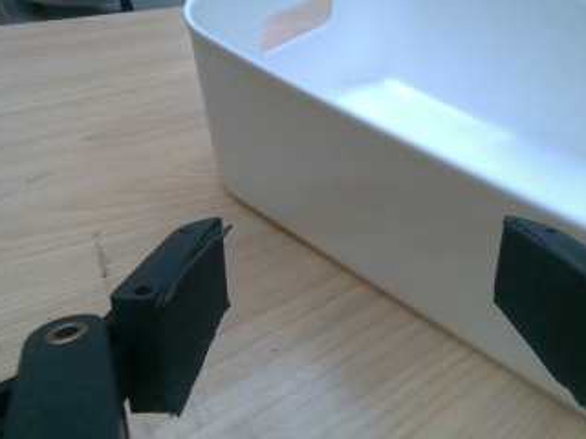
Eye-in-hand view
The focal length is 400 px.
Of the spot at [149, 291] and the spot at [286, 271], the camera is closer to the spot at [149, 291].
Relative to the camera, the spot at [160, 75] sits at a depth of 30.9 cm.
Given the spot at [539, 273] and the spot at [259, 319], the farther one from the lens is the spot at [259, 319].
